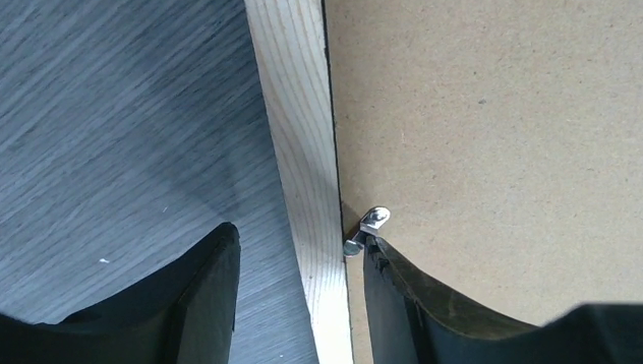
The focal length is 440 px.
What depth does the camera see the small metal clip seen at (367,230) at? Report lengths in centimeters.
14.6 centimeters
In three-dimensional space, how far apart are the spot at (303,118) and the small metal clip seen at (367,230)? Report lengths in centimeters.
5.4 centimeters
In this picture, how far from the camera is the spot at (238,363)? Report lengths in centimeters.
22.6 centimeters
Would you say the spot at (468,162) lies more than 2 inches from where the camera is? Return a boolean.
true
